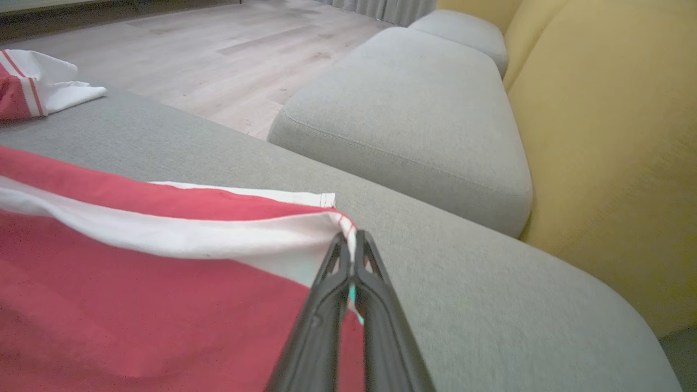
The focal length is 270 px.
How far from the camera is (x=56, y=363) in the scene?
147 millimetres

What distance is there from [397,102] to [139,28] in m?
2.02

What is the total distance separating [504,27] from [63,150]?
8.804 feet

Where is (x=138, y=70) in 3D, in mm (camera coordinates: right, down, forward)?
(-1026, -720, 1268)

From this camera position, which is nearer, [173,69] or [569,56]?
[569,56]

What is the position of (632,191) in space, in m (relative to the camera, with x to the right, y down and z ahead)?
(0.400, -0.037, 0.361)

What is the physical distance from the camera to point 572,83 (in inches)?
24.18

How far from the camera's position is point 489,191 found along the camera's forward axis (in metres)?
0.51

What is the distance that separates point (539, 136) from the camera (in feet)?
2.21

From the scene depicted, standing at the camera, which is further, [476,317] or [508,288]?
[508,288]

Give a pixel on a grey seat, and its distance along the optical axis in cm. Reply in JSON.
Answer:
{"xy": [413, 126], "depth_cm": 54.7}

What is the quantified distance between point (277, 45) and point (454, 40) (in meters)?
1.17

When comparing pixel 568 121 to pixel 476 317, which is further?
pixel 568 121

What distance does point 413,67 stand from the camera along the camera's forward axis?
774 millimetres

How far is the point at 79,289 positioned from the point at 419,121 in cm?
56.5

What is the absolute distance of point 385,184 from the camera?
0.53 m

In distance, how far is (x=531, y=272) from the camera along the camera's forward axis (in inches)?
12.57

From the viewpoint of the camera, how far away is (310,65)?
1.67 meters
